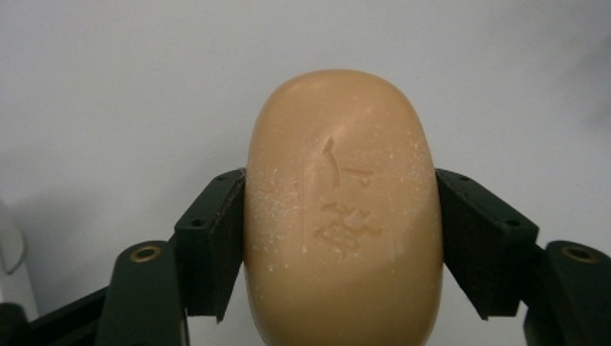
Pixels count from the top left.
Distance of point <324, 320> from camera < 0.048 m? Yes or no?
No.
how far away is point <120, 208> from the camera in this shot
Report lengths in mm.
174
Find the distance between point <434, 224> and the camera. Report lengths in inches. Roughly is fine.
3
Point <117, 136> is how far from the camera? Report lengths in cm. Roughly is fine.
20
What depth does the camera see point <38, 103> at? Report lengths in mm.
211
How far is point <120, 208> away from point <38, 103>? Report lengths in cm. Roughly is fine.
11
